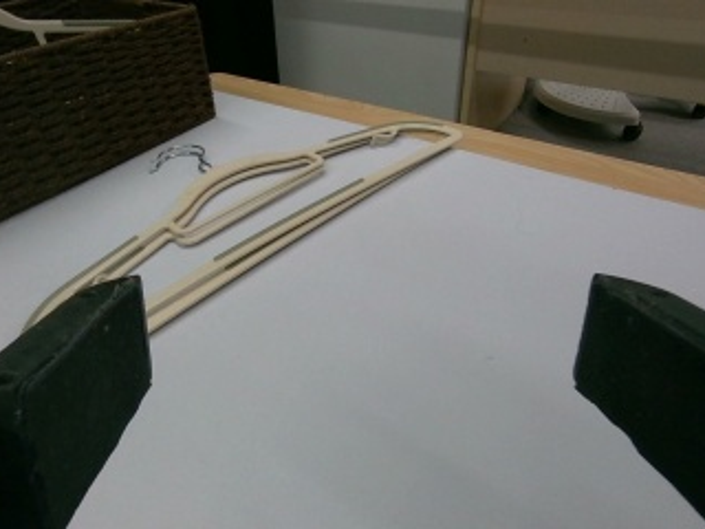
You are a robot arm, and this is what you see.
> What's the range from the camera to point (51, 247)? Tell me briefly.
14.4 inches from the camera.
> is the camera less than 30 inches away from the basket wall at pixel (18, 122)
yes
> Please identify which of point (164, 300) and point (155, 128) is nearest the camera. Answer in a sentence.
Point (164, 300) is closer.
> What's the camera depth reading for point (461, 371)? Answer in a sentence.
It's 10.5 inches away.
